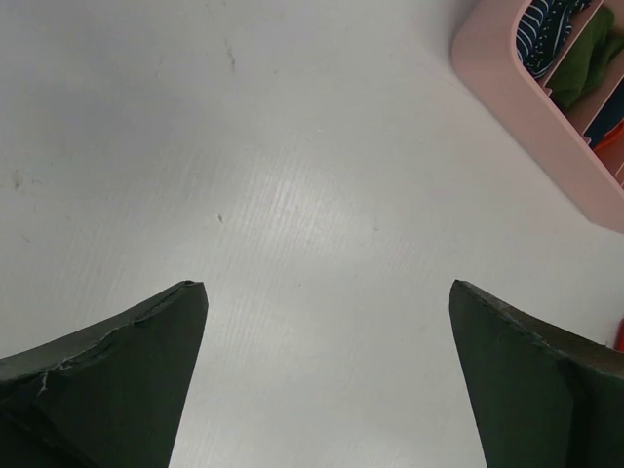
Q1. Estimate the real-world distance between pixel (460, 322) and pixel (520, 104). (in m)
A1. 0.275

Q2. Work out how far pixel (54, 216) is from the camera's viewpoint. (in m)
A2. 0.303

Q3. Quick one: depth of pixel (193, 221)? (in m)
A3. 0.334

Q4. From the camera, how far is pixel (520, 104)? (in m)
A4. 0.339

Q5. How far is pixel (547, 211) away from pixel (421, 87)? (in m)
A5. 0.204

